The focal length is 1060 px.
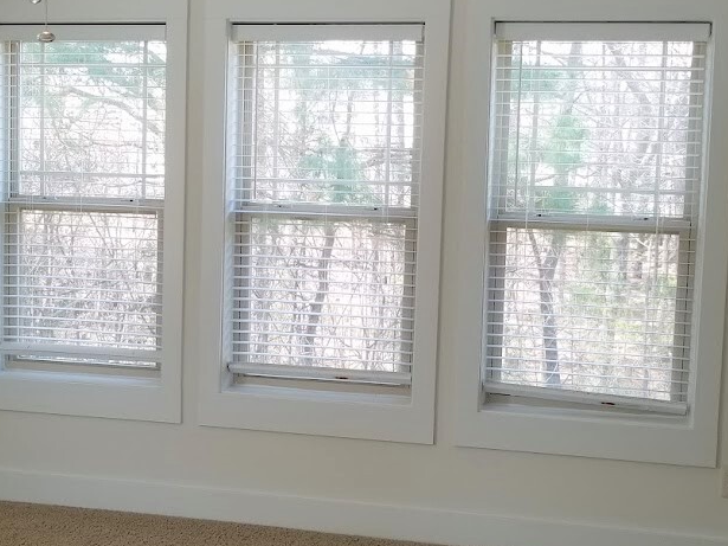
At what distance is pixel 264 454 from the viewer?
3996 mm

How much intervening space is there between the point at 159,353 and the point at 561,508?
1.62 metres

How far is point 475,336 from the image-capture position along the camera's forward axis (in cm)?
382

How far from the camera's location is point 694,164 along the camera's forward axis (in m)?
3.70

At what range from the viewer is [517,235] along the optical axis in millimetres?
3823

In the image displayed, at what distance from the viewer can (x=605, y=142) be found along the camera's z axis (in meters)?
3.72

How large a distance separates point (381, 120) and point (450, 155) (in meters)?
0.29

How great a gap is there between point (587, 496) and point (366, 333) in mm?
982

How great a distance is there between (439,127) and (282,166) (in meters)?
0.61

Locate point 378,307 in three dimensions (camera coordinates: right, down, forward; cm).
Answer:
(5, 13, 394)

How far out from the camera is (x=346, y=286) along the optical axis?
13.0 feet

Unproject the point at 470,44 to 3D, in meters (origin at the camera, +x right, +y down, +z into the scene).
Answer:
(0.37, -0.79, 3.74)

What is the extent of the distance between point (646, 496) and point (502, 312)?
2.67 feet

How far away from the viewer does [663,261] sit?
3747 millimetres

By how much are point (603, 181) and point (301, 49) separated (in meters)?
1.18

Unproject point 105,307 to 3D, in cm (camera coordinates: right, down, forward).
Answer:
(-101, 13, 411)

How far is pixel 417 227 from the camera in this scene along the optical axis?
3.85 m

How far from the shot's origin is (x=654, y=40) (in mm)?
3663
